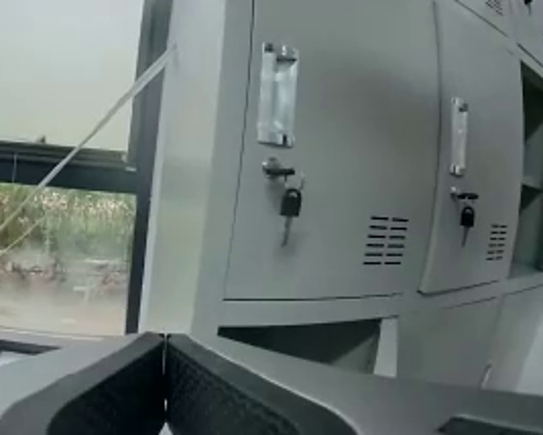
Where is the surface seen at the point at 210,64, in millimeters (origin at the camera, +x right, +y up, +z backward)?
(-61, 173, -316)

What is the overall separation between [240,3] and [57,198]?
0.945 m

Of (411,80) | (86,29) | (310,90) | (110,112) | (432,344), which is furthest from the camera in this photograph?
(86,29)

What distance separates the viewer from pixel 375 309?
0.417 metres

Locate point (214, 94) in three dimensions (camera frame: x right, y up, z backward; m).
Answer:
(-0.053, 0.125, -0.293)

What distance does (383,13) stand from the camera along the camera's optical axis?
36.3 cm

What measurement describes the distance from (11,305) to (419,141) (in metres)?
1.319

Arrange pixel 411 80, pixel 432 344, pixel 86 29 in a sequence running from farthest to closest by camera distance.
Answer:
pixel 86 29 > pixel 432 344 > pixel 411 80

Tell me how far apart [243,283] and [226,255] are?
38 mm

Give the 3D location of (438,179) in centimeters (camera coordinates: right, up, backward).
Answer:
(23.4, 4.7, -43.3)

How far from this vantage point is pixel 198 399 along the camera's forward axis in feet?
0.293

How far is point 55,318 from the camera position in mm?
950

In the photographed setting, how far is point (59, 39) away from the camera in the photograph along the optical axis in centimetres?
81.9

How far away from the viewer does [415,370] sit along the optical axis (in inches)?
19.22

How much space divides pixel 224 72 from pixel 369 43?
197 mm

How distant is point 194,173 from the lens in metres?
0.348

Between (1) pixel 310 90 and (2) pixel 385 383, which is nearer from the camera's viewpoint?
(2) pixel 385 383

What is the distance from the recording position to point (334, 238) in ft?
1.206

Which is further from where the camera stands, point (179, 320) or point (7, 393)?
point (179, 320)

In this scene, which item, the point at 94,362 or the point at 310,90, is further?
the point at 310,90

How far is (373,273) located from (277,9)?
0.331 meters

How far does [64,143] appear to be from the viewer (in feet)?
3.058

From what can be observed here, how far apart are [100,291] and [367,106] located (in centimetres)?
106.0
